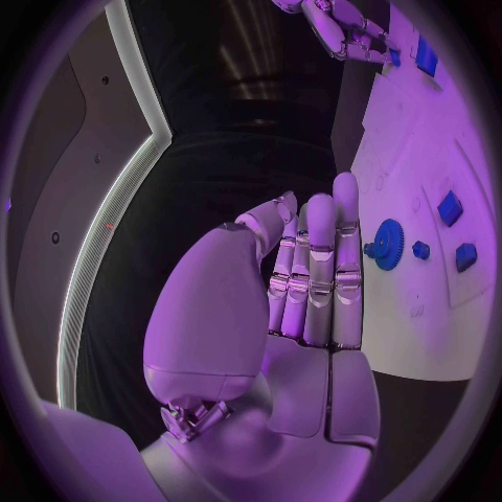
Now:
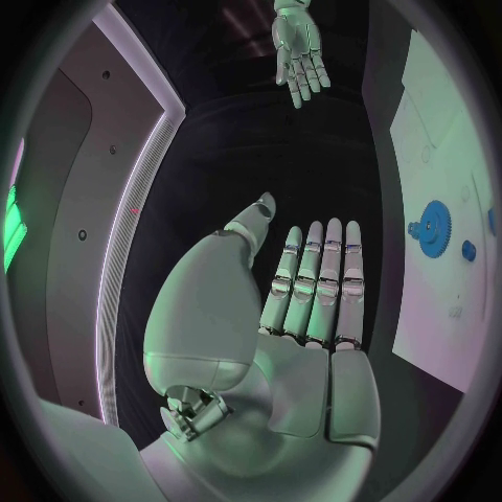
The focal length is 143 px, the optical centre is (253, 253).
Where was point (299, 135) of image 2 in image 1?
[274, 175]
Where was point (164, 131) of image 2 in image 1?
[149, 153]
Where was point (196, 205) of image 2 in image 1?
[171, 231]
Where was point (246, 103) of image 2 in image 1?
[228, 140]
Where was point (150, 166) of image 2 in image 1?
[130, 185]
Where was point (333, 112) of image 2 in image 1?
[306, 156]
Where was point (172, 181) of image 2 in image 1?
[150, 204]
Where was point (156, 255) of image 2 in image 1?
[126, 276]
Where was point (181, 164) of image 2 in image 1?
[161, 189]
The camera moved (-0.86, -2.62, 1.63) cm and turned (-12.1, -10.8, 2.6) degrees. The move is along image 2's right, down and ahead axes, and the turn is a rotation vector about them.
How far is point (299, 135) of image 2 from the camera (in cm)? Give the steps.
Same point in image 1: (274, 175)
Lens distortion: too large to triangulate
Depth by eye: about 69.0 cm
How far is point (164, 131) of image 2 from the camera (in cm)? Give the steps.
Same point in image 1: (149, 153)
Lens distortion: too large to triangulate
Depth by eye: about 99.5 cm
